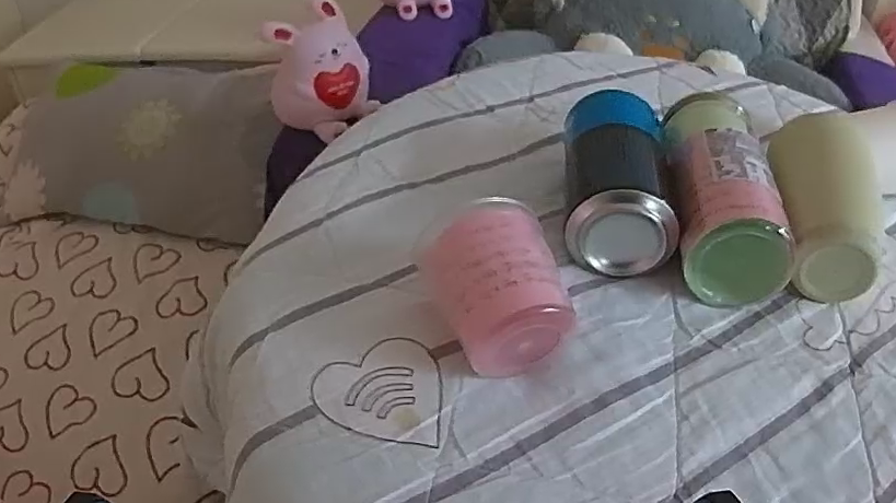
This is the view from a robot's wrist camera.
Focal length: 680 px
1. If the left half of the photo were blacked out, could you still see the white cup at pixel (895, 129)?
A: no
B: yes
B: yes
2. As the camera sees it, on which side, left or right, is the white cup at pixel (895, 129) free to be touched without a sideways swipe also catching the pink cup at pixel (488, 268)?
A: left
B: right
B: right
